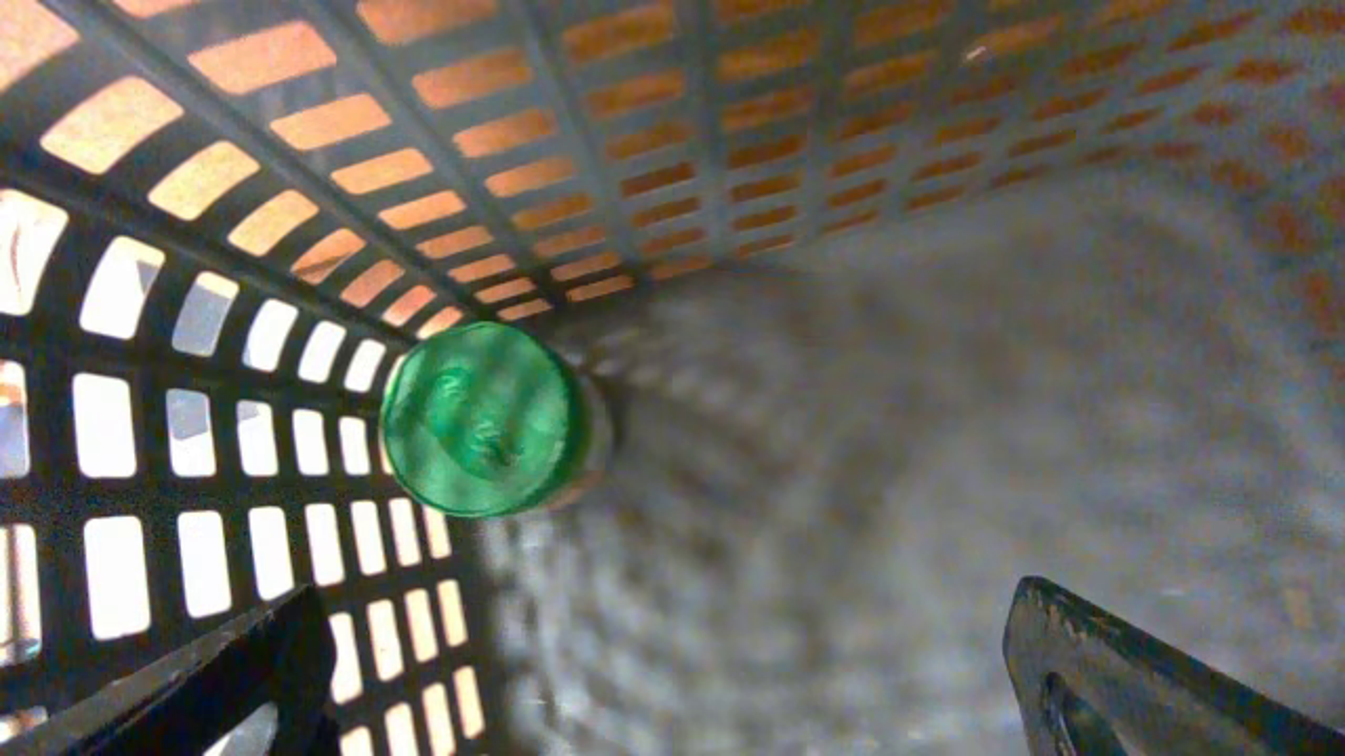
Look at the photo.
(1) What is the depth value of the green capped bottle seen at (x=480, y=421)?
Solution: Around 220 millimetres.
